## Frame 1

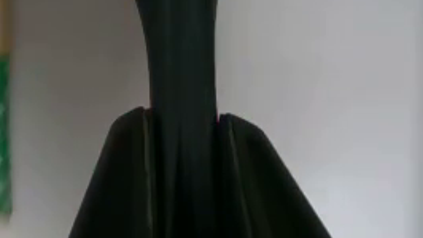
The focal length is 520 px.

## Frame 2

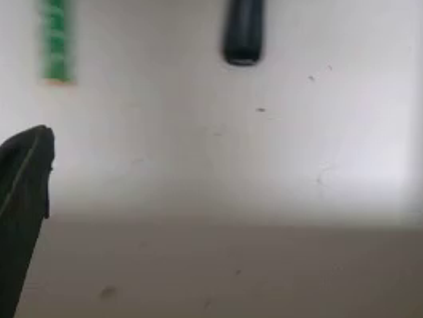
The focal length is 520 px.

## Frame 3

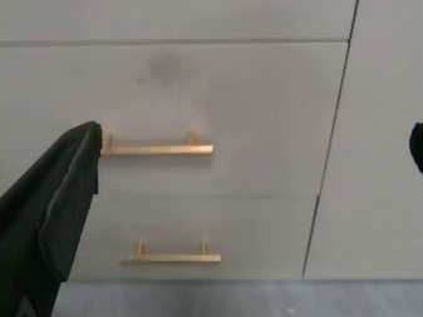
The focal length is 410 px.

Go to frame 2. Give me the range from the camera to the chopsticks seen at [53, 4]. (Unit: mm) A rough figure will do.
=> 277 millimetres
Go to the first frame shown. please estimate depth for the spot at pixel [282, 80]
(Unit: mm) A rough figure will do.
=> 251 millimetres
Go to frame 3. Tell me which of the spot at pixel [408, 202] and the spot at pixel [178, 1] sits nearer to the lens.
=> the spot at pixel [178, 1]
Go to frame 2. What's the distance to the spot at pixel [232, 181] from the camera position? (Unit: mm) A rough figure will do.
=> 297 millimetres
